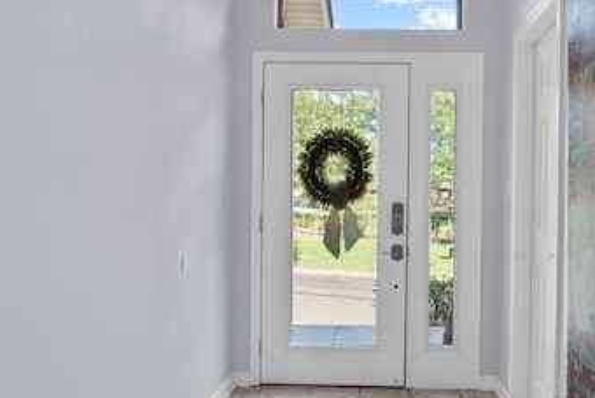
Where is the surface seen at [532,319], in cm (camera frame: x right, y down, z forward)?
(136, 70, 301)

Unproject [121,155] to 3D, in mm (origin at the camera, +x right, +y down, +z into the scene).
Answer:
(-642, -162, 2168)

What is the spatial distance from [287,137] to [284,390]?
162cm

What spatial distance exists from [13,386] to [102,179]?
0.73 meters

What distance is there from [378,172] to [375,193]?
0.14 metres

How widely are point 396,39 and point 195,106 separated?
140 centimetres

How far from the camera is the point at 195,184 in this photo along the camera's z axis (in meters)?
2.95

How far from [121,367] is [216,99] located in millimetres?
1670

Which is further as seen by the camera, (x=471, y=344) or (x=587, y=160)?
(x=471, y=344)

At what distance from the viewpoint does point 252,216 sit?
144 inches

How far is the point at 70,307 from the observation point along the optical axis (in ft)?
6.03

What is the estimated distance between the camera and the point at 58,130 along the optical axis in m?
1.78

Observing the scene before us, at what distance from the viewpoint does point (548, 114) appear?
9.13 ft

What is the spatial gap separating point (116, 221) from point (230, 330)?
5.56ft

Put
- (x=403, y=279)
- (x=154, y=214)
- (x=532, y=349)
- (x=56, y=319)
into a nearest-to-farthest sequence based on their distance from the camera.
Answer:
(x=56, y=319) < (x=154, y=214) < (x=532, y=349) < (x=403, y=279)

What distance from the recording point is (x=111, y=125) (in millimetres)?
2092

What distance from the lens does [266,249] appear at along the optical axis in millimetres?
3670

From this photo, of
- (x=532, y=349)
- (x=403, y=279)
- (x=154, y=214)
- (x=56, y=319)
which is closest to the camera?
(x=56, y=319)

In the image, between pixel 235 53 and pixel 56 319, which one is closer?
pixel 56 319

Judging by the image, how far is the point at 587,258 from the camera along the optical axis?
1880 millimetres

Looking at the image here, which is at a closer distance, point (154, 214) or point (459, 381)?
point (154, 214)

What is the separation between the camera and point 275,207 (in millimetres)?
3655

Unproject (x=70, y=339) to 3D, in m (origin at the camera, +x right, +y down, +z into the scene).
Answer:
(-0.70, 0.44, 1.84)
